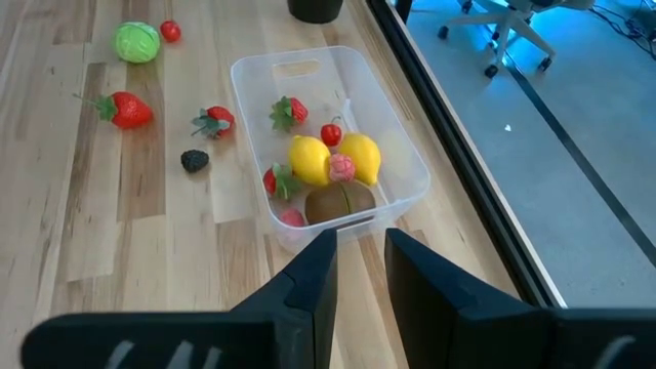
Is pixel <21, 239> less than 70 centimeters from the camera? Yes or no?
yes
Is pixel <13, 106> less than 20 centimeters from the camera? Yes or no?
no
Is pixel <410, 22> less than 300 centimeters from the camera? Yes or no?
yes
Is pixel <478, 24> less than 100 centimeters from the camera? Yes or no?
no
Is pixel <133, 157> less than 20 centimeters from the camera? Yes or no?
no
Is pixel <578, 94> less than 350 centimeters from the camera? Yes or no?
yes
